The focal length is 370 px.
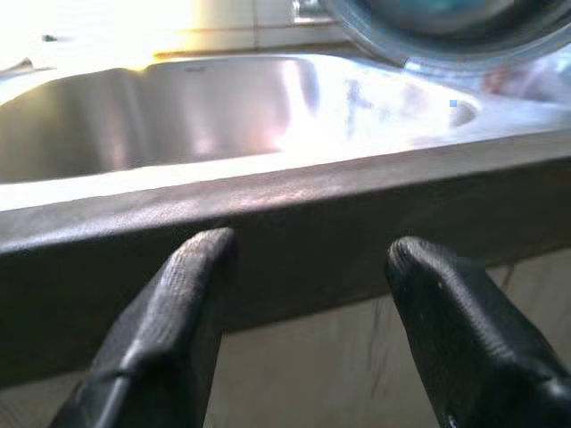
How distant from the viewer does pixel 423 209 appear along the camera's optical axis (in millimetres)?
187

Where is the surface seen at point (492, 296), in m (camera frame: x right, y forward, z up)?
(0.038, 0.067, -0.015)

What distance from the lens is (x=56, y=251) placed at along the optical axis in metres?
0.145

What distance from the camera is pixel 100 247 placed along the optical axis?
0.149 meters

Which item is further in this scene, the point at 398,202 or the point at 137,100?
the point at 137,100

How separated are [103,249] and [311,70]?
533 millimetres

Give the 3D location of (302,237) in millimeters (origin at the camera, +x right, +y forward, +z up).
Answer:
(7, 175, -11)

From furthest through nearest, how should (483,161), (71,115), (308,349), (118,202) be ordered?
(71,115)
(308,349)
(483,161)
(118,202)

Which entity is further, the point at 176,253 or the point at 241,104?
the point at 241,104

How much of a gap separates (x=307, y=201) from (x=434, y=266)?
0.091 metres

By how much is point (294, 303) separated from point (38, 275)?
12.2cm

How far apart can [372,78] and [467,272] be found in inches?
19.82

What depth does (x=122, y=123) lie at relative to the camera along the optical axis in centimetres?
54.5

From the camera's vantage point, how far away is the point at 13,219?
0.148 m

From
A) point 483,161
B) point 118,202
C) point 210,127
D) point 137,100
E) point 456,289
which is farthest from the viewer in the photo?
point 210,127

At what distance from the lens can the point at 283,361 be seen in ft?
0.840

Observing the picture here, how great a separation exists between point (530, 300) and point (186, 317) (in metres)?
0.306

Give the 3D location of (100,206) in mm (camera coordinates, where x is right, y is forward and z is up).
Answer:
(-80, 155, 3)

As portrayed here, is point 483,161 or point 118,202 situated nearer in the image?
point 118,202

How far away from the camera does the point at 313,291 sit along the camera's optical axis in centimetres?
19.9

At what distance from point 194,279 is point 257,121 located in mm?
606

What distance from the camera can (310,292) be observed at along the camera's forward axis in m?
0.200

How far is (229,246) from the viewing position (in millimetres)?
93
